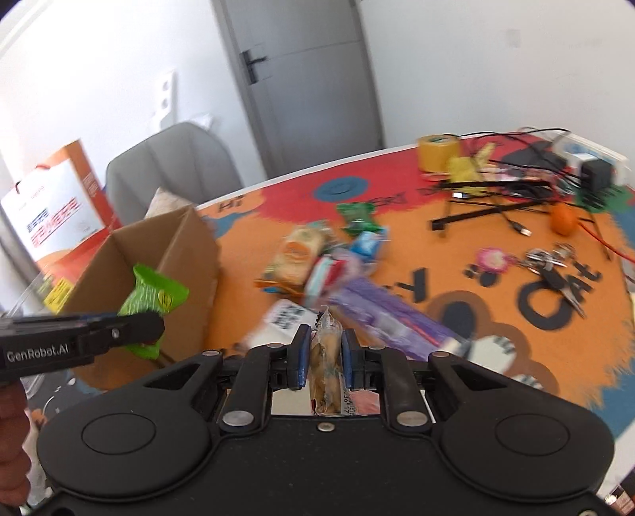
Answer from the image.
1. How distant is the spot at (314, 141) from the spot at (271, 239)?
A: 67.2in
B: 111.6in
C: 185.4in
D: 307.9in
A: 67.2in
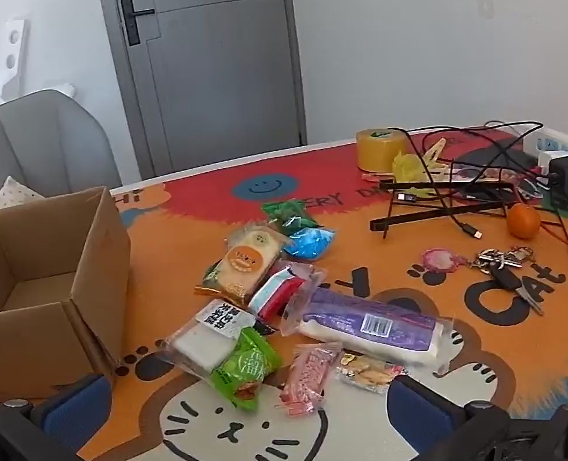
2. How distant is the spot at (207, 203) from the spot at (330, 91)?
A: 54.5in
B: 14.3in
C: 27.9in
A: 54.5in
